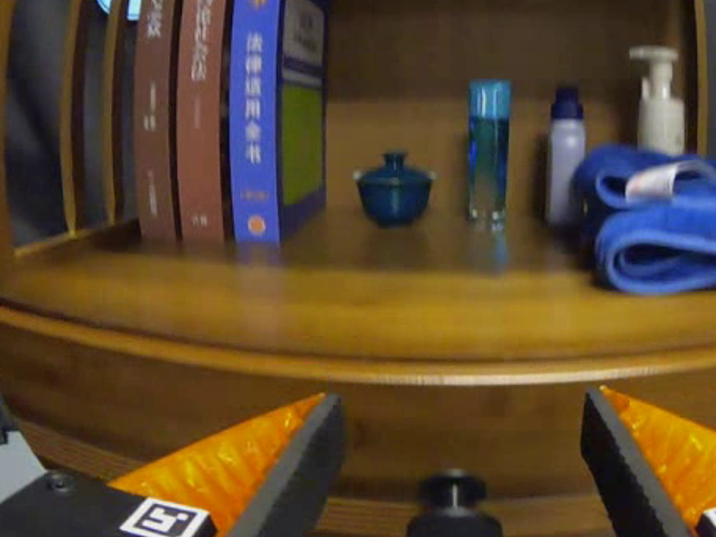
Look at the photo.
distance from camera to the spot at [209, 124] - 366 mm
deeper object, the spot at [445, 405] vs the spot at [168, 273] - the spot at [168, 273]
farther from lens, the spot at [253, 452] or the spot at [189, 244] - the spot at [189, 244]
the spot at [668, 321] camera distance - 208 mm
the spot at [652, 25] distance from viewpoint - 416 mm
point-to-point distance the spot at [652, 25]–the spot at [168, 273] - 525 mm
